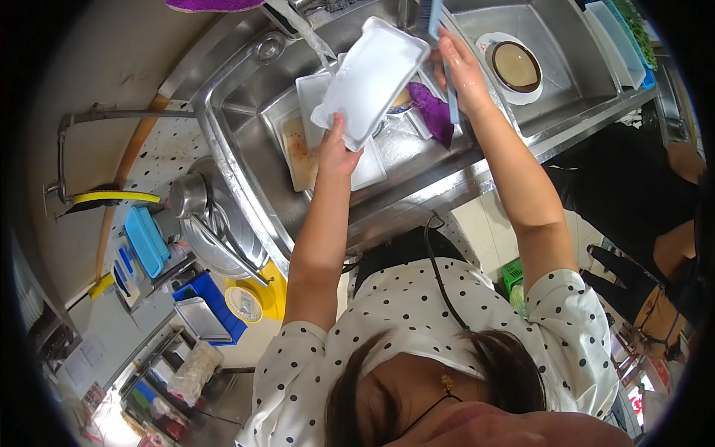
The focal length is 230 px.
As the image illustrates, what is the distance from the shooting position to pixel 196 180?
551 mm

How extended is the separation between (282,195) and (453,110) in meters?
0.469

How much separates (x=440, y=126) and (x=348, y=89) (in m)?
0.309

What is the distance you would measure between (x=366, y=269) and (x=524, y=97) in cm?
67.6

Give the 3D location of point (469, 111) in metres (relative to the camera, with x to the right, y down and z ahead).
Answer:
(0.154, -0.167, 0.272)

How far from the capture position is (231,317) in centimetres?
119.6

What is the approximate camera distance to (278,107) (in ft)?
1.939

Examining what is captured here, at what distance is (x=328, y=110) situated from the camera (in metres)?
0.362

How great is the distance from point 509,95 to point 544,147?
23.7 cm

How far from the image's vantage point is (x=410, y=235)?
0.456 metres

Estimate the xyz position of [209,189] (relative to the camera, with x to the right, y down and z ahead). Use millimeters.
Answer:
(-491, -123, 611)

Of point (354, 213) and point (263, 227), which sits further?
point (354, 213)

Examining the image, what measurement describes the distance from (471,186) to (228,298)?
3.713 feet

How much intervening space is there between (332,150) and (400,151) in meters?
0.292

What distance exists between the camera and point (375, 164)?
59.6 cm

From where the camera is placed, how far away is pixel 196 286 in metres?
1.039

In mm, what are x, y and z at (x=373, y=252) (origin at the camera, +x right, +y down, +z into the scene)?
(23, 51, 470)

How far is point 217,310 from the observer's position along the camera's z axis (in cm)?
112.2

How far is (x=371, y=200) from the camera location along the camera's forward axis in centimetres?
69.1
